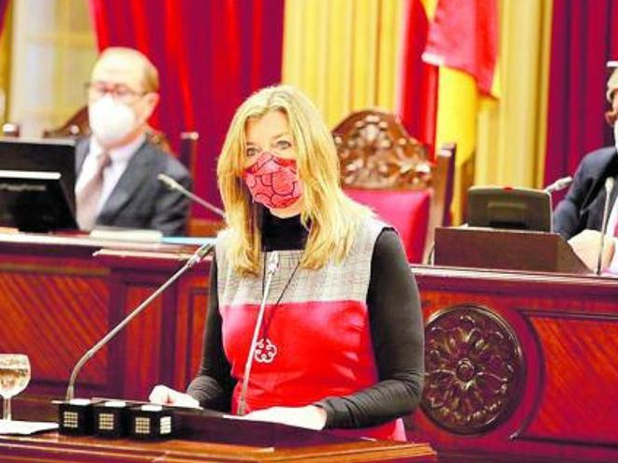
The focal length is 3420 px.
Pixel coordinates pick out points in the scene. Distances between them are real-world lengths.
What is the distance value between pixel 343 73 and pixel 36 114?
227 cm

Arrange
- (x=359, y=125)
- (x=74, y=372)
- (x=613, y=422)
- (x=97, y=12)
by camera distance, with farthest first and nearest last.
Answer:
1. (x=97, y=12)
2. (x=359, y=125)
3. (x=613, y=422)
4. (x=74, y=372)

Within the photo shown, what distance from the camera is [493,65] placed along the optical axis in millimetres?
13301

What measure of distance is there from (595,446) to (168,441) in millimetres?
3719

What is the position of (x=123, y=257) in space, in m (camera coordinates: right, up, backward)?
(-0.54, -0.08, -9.95)

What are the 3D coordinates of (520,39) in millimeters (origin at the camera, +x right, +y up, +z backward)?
(850, 773, -13755)

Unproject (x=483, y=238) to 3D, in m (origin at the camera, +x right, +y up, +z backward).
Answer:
(0.50, -0.02, -9.88)

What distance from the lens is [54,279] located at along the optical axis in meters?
10.8

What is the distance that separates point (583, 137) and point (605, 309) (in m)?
4.21

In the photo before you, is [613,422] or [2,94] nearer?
[613,422]

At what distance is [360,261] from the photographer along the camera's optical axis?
6.60 metres

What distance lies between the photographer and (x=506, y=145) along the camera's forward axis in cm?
1377

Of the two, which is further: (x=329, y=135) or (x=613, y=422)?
(x=613, y=422)

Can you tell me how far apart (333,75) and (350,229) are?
763cm

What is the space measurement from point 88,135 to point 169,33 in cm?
100

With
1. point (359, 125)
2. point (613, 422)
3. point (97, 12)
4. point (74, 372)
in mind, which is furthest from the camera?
point (97, 12)

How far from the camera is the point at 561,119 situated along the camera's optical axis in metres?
13.6

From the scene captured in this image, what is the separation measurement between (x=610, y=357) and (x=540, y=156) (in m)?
4.53

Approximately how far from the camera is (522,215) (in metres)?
10.2

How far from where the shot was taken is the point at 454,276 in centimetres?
948

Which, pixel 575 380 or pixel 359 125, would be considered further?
pixel 359 125

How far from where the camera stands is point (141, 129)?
43.8 feet

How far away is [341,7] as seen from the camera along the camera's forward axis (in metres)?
14.3
